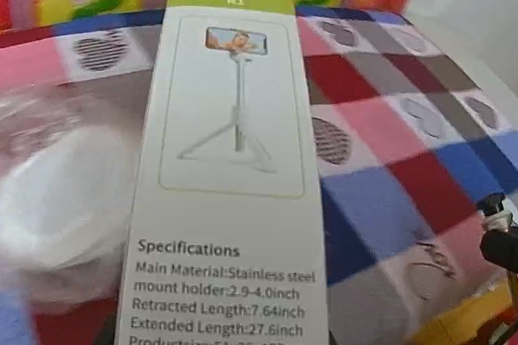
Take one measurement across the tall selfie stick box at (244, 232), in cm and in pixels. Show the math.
True size ≈ 5.1 cm
Endpoints: (131, 227), (324, 237)
Apparent size = sqrt((324 - 131)^2 + (237 - 227)^2) = 193 px
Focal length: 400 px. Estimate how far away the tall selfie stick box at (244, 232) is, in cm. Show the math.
Depth = focal length * true size / apparent size = 400 * 5.1 / 193 = 10.6 cm
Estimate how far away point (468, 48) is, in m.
0.554
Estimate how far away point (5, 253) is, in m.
0.214
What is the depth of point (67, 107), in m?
0.269
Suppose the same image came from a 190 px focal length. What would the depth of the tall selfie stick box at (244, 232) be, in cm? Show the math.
Depth = focal length * true size / apparent size = 190 * 5.1 / 193 = 5.0 cm
